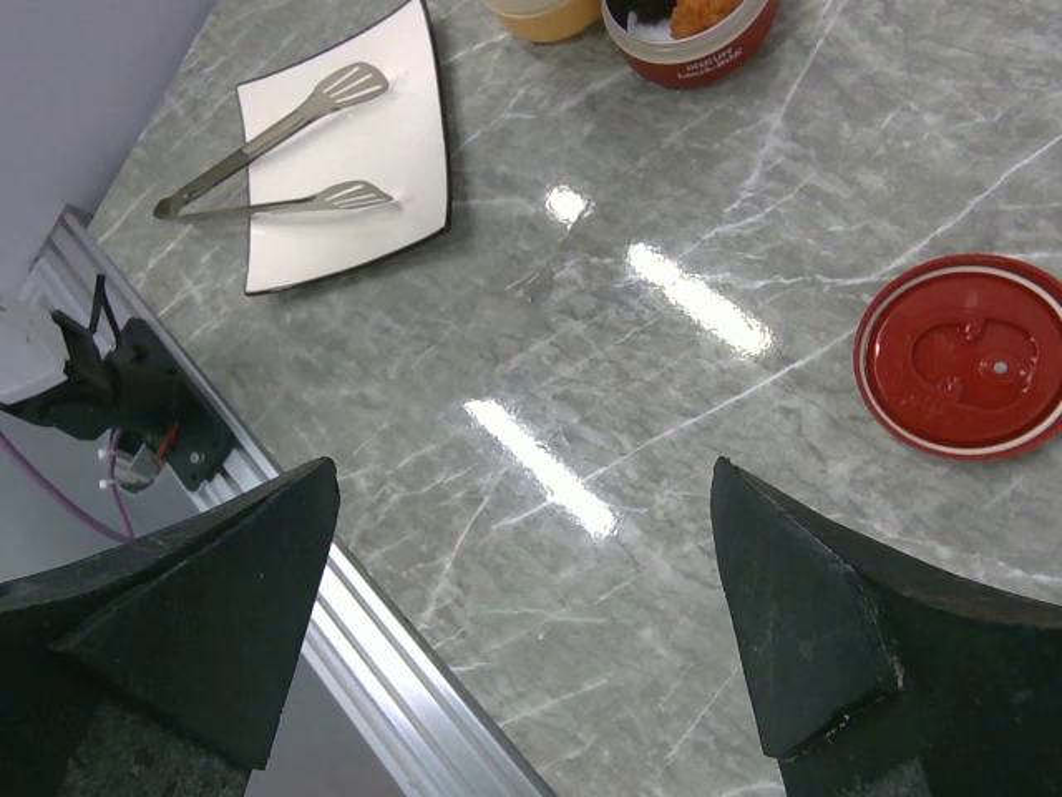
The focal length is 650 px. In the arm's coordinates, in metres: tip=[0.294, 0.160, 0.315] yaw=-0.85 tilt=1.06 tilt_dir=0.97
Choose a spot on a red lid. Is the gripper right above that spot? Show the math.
Red lid: pixel (959, 339)
Where the gripper would land: (727, 481)
Offset right in the picture ~ 0.136 m
Offset up in the picture ~ 0.081 m
Picture right, in the arm's axes = (cos(yaw), sin(yaw)) = (cos(-0.85), sin(-0.85)) = (0.660, -0.751)
Picture up, in the arm's axes = (-sin(yaw), cos(yaw)) = (0.751, 0.660)
Move = offset right * picture right + offset up * picture up = 0.136 * (0.660, -0.751) + 0.081 * (0.751, 0.660) = (0.151, -0.049) m
Goal = tip + move = (0.294, 0.160) + (0.151, -0.049) = (0.445, 0.111) m
Length of the move = sqrt(0.151**2 + (-0.049)**2) = 0.159 m
Lined up (within 0.02 m)? 0.159 >= 0.02, so no
